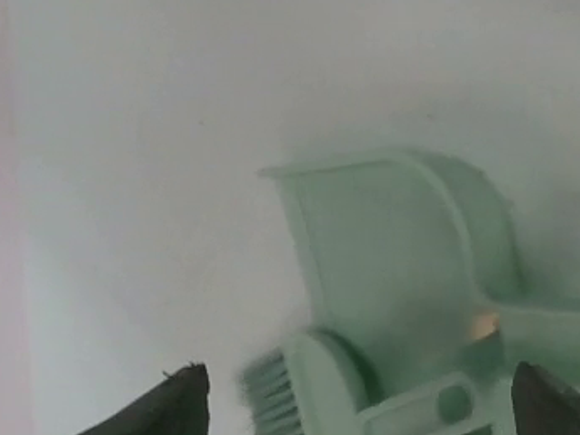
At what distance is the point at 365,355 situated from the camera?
29.8 centimetres

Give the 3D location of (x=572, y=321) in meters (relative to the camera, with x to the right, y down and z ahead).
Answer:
(0.096, 0.035, 0.215)

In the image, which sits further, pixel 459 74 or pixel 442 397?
pixel 442 397

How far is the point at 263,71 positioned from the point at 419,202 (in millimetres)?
99

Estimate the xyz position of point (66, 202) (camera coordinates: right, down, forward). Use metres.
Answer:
(-0.155, -0.010, 0.485)

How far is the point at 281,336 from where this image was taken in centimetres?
34.1

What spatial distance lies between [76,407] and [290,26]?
410 mm

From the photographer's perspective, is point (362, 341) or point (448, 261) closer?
point (448, 261)

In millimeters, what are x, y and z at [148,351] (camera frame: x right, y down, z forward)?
(-94, 90, 452)

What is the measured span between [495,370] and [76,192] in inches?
12.79

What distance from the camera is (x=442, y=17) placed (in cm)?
23.2

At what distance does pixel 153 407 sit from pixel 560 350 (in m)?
0.153

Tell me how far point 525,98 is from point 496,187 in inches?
1.28

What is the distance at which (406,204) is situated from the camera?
0.262 m

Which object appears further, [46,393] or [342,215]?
[46,393]

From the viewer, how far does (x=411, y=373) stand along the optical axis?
280 millimetres

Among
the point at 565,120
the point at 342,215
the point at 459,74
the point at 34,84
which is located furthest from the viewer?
the point at 34,84

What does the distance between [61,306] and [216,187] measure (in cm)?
24.5

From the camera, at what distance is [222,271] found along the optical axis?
14.46 inches

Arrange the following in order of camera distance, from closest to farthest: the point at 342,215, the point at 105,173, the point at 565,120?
the point at 565,120
the point at 342,215
the point at 105,173

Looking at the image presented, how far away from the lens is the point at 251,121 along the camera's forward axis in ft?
1.053

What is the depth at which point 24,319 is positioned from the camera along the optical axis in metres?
0.603

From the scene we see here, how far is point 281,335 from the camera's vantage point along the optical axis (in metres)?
0.341
